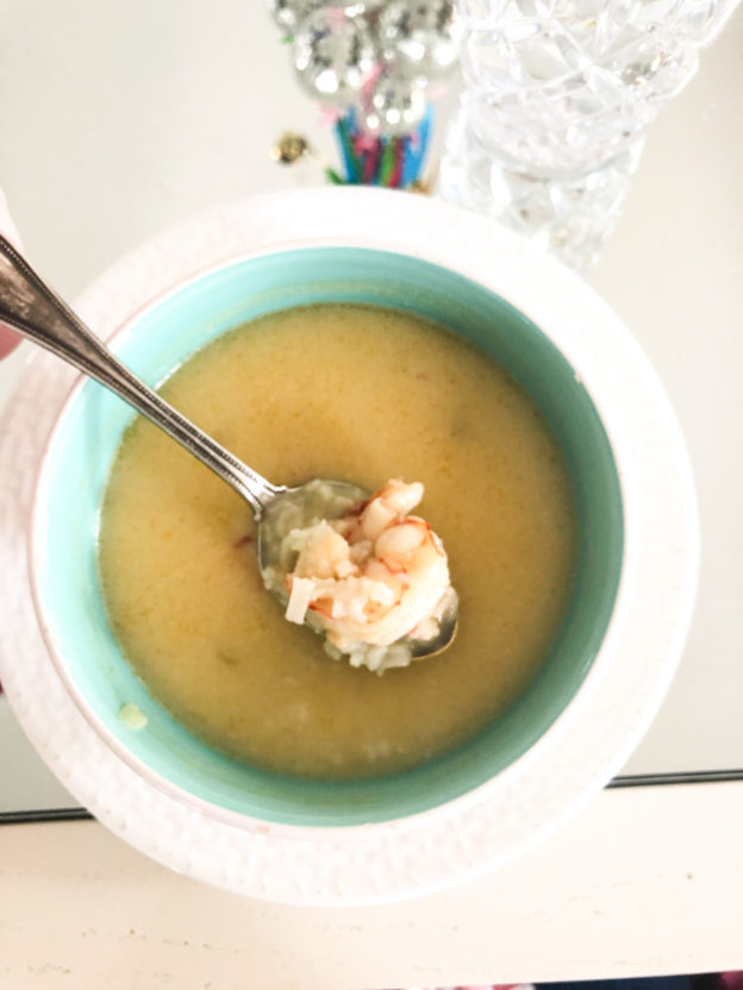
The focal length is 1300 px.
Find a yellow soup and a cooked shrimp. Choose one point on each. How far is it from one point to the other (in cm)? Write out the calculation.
Yellow soup: at (364, 440), depth ~ 33.2 cm
Cooked shrimp: at (370, 575), depth ~ 30.0 cm
Offset in the image plane ~ 3.2 cm
Depth offset = 33.2 - 30.0 = 3.2 cm
Total distance = sqrt(offset in the image plane**2 + depth offset**2) = sqrt(3.2**2 + 3.2**2) = 4.5 cm
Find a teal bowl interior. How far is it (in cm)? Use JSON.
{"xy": [110, 424], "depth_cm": 32.2}
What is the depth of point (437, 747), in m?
0.32
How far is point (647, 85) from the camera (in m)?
0.36
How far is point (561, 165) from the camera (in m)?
0.38
